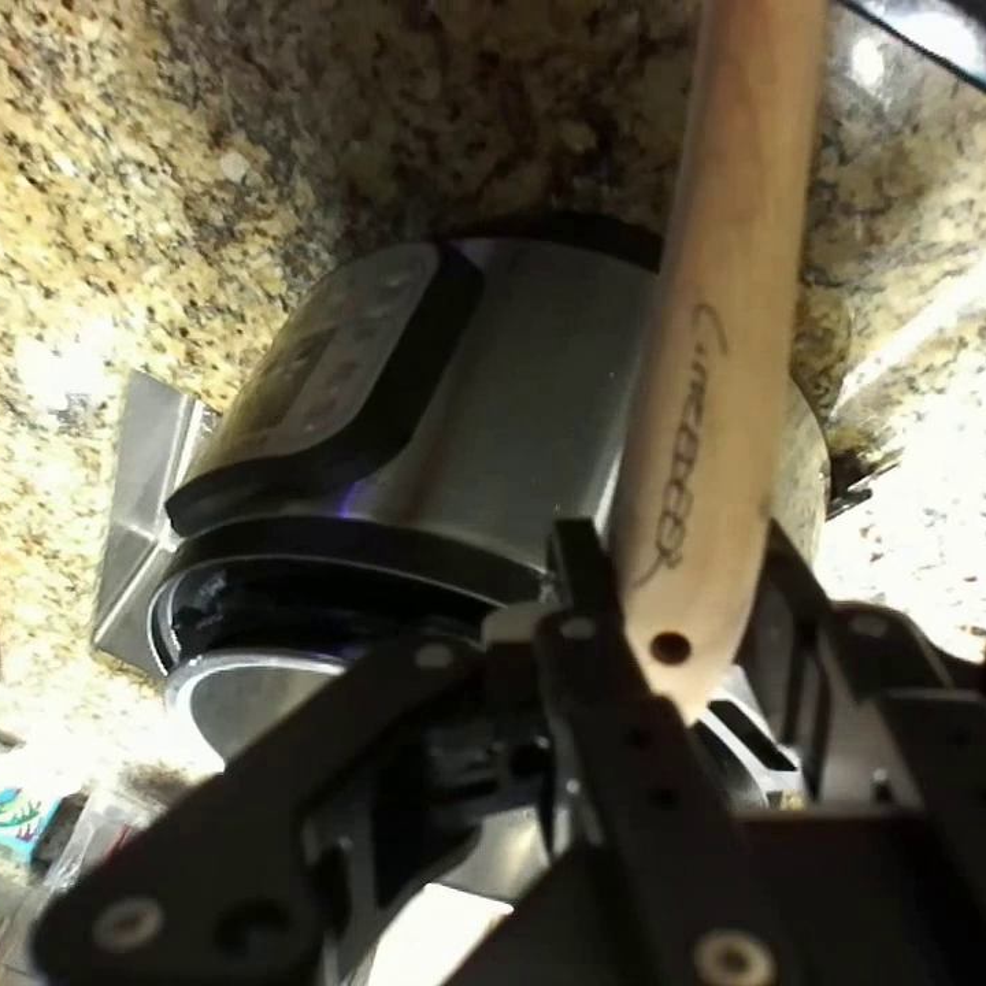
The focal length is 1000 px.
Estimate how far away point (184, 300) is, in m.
0.522
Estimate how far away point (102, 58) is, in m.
0.418
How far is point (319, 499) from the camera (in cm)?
30.2
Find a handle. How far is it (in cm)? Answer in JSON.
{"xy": [689, 515], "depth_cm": 14.9}
